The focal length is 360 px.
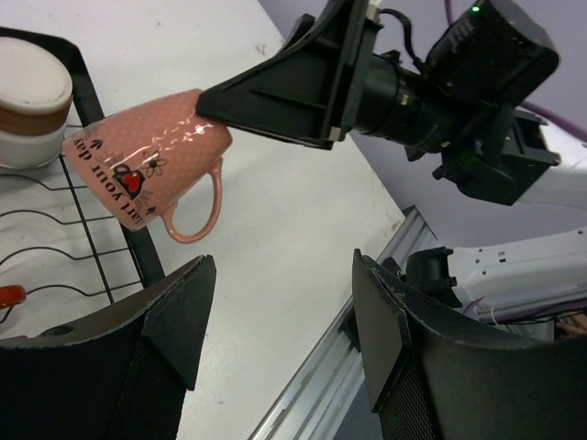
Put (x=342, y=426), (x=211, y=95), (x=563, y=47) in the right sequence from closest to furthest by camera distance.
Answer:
(x=211, y=95) < (x=342, y=426) < (x=563, y=47)

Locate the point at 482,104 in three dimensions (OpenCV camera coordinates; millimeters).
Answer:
(137, -89, 265)

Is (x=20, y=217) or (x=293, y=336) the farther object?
(x=293, y=336)

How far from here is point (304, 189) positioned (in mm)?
602

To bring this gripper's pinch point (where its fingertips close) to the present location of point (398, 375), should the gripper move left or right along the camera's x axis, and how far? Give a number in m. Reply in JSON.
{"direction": "right", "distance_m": 0.031}

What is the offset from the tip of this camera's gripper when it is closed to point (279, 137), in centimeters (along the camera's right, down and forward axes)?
(-0.5, -8.2, 9.1)

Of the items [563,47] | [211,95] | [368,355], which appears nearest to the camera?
[368,355]

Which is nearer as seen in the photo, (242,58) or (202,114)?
(202,114)

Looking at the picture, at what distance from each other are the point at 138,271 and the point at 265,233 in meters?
0.20

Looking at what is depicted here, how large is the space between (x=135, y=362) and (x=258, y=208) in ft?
1.46

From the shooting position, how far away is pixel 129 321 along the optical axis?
0.08 m

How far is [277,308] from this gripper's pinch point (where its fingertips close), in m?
0.34

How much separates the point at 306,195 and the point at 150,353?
0.52 meters

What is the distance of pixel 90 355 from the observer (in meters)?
0.06

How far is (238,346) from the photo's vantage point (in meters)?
0.42

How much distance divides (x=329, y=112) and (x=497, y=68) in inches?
4.65

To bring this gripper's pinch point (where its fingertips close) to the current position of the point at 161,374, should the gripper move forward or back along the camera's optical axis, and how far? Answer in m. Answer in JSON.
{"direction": "back", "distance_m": 0.054}

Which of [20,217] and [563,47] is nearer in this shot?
[20,217]

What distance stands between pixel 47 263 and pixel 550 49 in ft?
1.37

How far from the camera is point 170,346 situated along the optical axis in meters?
0.10

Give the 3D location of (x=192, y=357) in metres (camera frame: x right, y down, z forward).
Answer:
(-0.036, 0.046, 0.121)

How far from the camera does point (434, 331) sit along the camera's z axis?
0.224ft

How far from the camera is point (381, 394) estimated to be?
9.8 centimetres

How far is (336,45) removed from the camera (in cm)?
22.4

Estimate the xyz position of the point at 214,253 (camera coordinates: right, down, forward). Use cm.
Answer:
(-10.6, 3.8, 44.5)

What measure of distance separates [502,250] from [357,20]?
367mm

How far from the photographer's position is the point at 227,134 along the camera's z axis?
23.5cm
